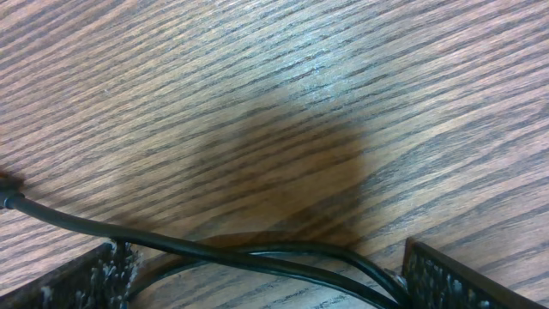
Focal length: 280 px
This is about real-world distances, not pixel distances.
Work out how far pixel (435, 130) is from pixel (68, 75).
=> They're about 5 in apart.
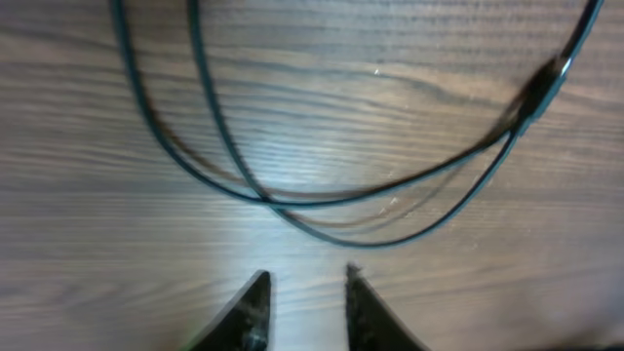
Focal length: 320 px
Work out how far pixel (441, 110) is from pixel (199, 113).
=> They're about 5 in apart.
